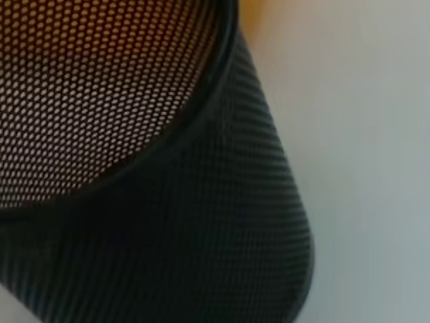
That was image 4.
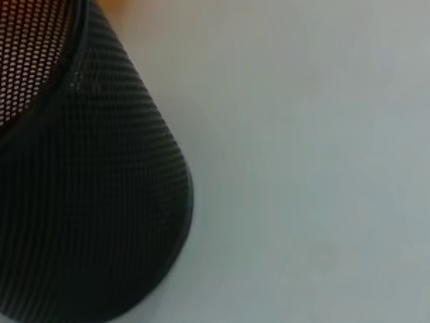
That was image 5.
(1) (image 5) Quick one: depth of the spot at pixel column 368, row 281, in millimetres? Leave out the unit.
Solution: 245
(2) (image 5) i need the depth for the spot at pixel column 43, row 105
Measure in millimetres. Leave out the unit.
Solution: 171
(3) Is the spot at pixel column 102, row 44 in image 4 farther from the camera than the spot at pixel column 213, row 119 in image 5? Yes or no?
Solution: no
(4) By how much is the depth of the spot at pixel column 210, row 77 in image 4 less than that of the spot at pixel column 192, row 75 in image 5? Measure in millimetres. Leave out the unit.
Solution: 132
